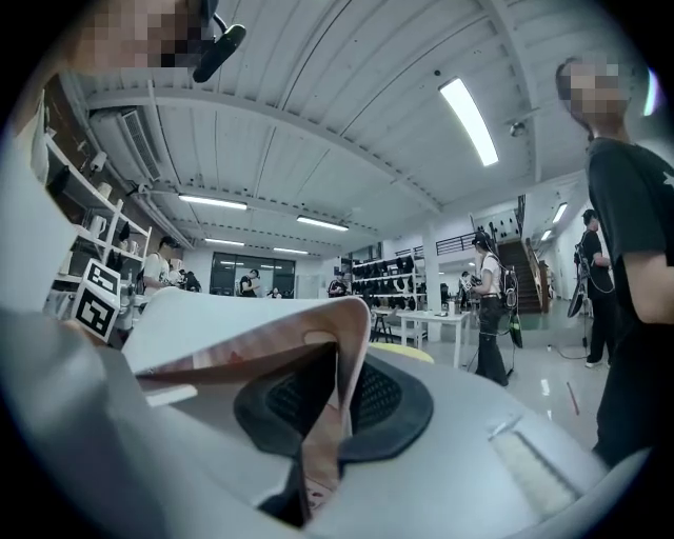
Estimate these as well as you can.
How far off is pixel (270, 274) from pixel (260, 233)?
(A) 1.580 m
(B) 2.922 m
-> (A)
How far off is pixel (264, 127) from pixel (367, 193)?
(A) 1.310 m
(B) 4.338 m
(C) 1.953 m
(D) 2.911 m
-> (C)
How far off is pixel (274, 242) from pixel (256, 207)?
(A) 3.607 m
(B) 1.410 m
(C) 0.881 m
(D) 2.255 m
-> (D)
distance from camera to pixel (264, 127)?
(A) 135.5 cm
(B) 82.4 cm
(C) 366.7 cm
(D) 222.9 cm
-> (A)
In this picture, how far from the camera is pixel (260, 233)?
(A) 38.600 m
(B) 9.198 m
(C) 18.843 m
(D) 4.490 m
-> (D)
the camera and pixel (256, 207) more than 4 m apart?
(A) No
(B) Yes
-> (A)
